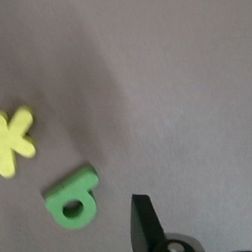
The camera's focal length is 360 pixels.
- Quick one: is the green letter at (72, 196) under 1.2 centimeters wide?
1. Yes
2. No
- 2. No
